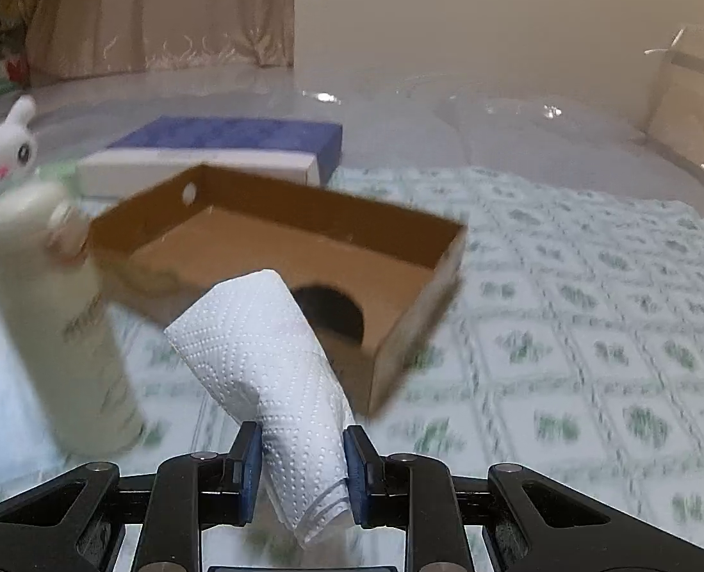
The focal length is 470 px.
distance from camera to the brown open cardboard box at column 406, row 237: 488 millimeters
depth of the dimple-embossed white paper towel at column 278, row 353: 151 millimeters
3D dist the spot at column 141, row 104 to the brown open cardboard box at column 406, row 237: 1028 millimeters
